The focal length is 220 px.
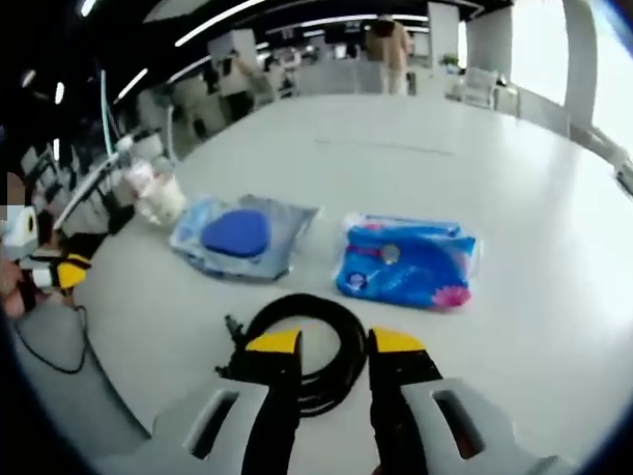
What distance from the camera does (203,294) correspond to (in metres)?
0.223

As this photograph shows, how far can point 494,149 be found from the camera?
35.6cm

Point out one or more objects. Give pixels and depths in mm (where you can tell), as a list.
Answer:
- blue tissue packet (406, 260): 202 mm
- coiled black cable (328, 326)

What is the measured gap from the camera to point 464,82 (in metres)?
1.864

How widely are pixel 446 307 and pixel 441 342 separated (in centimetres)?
3.5

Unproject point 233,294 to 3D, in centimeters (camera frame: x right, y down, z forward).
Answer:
(-8.9, 6.1, 21.9)

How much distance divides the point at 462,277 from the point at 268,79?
3099 mm

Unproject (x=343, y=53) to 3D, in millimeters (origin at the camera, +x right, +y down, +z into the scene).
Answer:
(352, -2674, 2353)

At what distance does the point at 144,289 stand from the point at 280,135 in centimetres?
47.7

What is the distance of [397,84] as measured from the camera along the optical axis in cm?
195.6

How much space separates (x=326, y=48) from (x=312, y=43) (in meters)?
0.255

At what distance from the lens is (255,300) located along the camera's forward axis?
0.210m

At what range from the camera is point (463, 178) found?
0.293 meters

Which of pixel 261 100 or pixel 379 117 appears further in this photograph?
pixel 261 100

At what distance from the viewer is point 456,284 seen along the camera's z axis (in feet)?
0.558

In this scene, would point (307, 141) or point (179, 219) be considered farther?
point (307, 141)

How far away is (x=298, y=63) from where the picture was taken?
104.48 inches

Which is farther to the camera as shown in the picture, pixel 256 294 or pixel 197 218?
pixel 197 218
